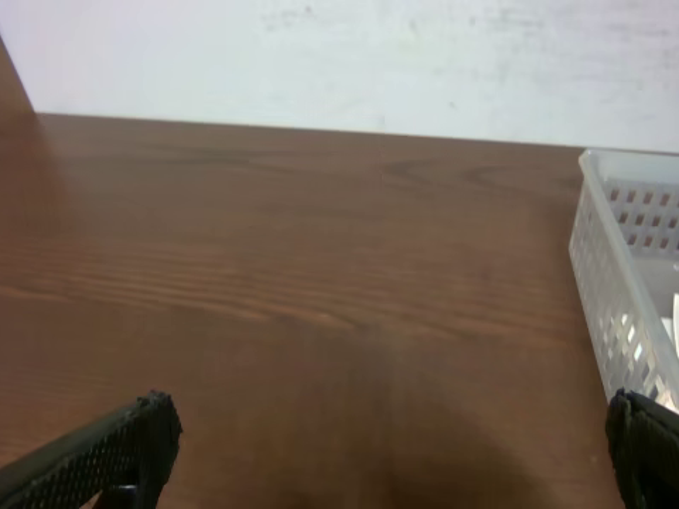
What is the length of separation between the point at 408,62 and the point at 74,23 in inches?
16.60

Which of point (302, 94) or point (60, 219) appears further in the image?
point (302, 94)

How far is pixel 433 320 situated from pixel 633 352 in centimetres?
13.6

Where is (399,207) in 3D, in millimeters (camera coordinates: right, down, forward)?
(61, -47, 457)

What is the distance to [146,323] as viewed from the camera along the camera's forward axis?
34.5 centimetres

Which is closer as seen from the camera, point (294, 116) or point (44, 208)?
point (44, 208)

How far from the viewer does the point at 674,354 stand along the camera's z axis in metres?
0.185

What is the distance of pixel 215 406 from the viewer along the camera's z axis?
0.933ft

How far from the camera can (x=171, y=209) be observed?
46.8cm

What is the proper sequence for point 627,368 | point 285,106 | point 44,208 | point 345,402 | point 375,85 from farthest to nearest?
point 285,106 → point 375,85 → point 44,208 → point 345,402 → point 627,368

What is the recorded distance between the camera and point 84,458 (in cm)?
7.3

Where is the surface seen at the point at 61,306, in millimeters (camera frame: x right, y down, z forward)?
(-206, 39, 364)

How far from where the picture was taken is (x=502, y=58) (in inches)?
20.47

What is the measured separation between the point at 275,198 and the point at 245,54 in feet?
0.736

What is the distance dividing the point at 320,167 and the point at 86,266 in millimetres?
252

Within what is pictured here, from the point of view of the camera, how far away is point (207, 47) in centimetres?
59.0

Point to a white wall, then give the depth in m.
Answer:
[355, 57], 0.556 m

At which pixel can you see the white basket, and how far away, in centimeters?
[640, 242], 36.6 centimeters

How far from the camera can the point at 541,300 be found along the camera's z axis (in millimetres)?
341
